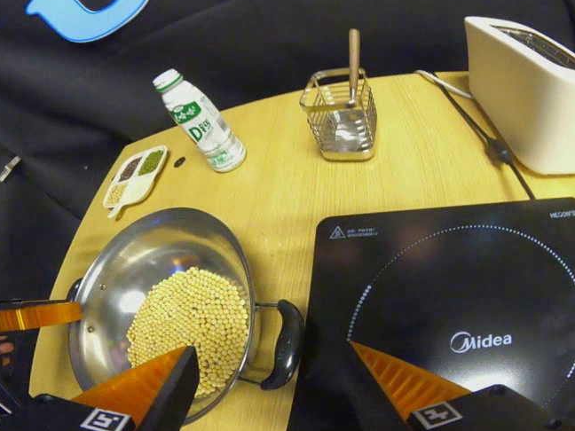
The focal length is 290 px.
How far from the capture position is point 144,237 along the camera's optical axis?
1.087ft

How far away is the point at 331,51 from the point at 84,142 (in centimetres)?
74.0

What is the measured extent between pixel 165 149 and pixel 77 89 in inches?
14.71

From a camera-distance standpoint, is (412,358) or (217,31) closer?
(412,358)

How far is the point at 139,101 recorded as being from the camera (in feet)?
2.109

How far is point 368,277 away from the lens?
22.1cm

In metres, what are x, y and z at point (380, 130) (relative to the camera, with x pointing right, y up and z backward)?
(0.138, 0.142, -0.390)

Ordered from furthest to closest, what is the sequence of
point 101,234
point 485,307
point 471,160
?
point 101,234 > point 471,160 > point 485,307

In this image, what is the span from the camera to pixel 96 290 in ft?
0.993

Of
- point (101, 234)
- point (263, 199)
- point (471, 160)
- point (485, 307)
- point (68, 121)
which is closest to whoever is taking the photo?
point (485, 307)

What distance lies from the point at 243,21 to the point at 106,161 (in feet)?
2.040

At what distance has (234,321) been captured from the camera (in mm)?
270

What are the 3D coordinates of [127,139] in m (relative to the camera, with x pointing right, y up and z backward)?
(-0.469, 0.262, -0.725)

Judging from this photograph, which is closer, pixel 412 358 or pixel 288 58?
pixel 412 358

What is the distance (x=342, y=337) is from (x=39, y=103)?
917 mm

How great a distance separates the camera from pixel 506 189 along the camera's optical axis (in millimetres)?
259

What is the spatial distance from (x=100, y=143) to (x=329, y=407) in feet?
2.948

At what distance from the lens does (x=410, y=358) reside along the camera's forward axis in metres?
0.168

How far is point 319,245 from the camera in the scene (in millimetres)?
257

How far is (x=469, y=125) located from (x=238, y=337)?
430 millimetres

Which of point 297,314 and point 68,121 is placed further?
point 68,121

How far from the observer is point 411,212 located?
241mm

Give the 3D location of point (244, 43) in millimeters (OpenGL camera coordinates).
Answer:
(-89, 451, -543)
